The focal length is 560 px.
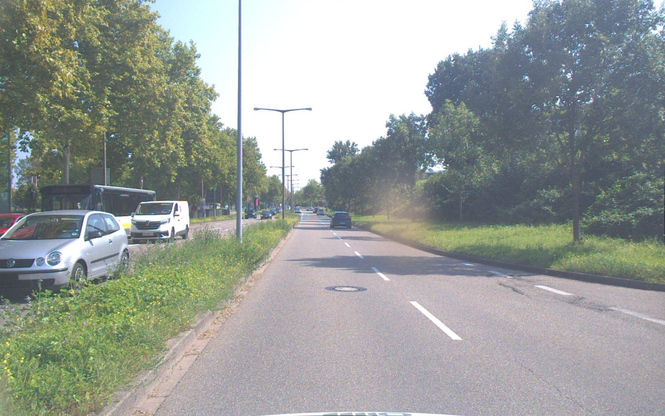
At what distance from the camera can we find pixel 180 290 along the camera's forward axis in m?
7.85

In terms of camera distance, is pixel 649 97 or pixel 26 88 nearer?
pixel 649 97

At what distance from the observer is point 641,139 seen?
16.8 metres

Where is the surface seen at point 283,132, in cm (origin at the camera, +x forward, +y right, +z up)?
(5091, -494, 620)

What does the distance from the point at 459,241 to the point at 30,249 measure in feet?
56.9

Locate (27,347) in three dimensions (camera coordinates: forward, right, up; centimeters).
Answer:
(472, -262, -114)

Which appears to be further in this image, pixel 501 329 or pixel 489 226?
pixel 489 226

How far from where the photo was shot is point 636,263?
12772 millimetres

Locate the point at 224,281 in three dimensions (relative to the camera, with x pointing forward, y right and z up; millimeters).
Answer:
(9924, -2007, -1299)

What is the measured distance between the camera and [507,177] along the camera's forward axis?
35.8 m

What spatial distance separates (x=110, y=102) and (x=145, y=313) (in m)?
26.8

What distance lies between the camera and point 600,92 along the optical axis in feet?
56.5

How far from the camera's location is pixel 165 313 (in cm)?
684

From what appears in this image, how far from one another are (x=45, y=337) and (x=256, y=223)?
22.8 meters

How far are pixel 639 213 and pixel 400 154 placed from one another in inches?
1140

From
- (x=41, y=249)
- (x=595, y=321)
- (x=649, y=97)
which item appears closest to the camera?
(x=595, y=321)

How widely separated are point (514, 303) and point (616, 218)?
40.4ft

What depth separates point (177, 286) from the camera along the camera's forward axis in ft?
25.8

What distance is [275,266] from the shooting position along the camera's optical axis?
1534 cm

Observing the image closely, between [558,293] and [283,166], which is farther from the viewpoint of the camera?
[283,166]

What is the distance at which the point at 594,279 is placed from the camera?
43.5 ft

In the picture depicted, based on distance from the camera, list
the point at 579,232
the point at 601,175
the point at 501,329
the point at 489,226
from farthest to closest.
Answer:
1. the point at 489,226
2. the point at 601,175
3. the point at 579,232
4. the point at 501,329

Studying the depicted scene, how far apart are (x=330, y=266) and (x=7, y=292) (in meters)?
8.47
